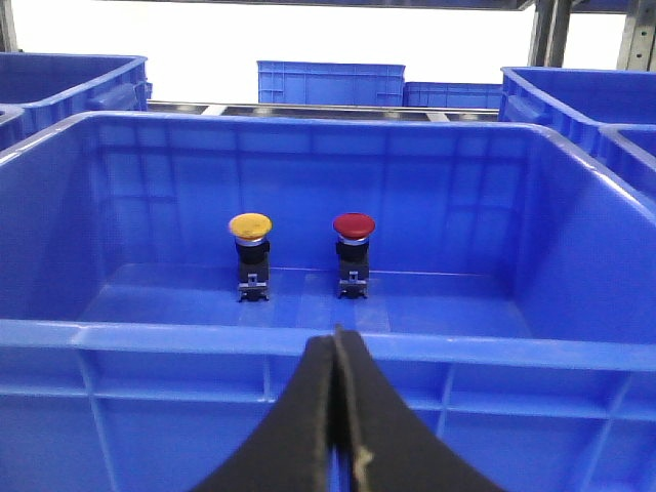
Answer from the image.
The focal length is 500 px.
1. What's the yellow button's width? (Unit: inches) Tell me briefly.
Roughly 1.4 inches.
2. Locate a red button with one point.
(x=354, y=227)
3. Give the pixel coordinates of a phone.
The camera can't see the phone from here.
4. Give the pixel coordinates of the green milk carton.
I don't see any green milk carton in this image.
